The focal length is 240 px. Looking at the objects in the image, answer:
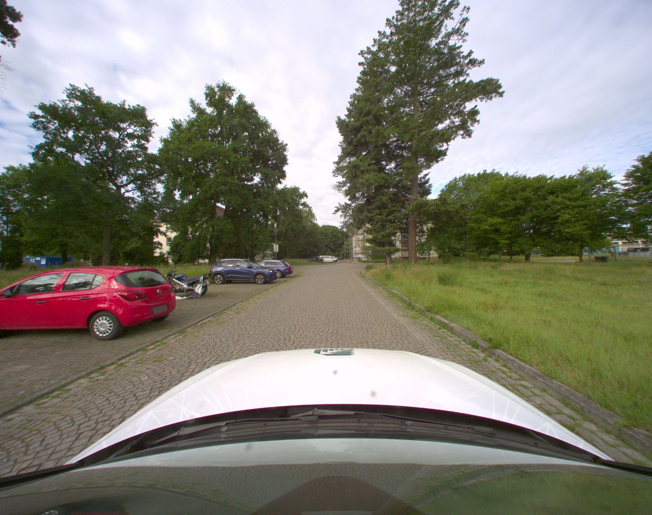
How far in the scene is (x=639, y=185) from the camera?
19815 mm

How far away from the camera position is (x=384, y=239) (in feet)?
86.0

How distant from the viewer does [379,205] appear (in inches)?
1040

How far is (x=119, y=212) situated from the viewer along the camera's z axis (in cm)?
2598

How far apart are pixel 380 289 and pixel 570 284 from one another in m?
8.04

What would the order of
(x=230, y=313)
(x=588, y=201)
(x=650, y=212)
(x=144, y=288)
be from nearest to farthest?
(x=144, y=288), (x=230, y=313), (x=650, y=212), (x=588, y=201)

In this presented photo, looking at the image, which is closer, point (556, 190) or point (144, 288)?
point (144, 288)

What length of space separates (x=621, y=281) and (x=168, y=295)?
1670 centimetres

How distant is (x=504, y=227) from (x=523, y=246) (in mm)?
3089

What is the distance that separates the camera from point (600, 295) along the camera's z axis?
773cm

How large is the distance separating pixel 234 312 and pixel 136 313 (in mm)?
2560

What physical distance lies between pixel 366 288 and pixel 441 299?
5491mm

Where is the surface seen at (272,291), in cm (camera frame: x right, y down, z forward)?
(-287, 173, 1195)

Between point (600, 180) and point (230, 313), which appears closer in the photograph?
point (230, 313)

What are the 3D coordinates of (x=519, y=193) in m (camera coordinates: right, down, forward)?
(23.11, -7.53, 29.83)

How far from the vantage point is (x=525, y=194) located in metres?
27.3

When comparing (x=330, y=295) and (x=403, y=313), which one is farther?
(x=330, y=295)

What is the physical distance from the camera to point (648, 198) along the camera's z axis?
19.2m

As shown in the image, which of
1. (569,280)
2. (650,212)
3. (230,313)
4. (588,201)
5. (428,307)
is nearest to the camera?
(428,307)

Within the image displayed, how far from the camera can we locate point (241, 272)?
1526 cm

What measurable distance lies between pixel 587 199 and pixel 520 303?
27.4 metres

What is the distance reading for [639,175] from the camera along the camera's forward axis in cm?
1913

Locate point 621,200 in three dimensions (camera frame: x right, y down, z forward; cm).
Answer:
(2355, -447, 1978)
